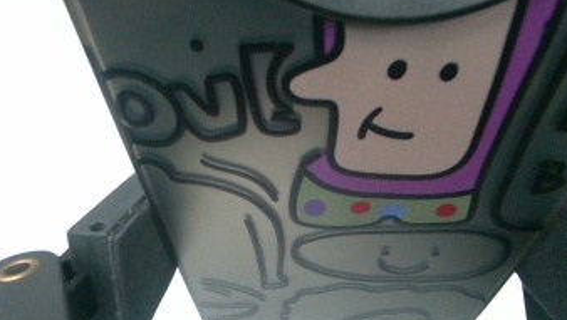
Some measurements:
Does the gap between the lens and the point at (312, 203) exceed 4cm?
yep
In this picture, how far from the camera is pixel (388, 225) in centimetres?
approx. 6.6cm
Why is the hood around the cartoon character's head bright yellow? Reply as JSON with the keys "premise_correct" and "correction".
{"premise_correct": false, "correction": "The hood around the character's head is purple, not yellow."}
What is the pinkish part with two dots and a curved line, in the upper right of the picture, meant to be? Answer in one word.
Face
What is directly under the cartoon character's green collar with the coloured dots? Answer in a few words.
An oval with a smiley face
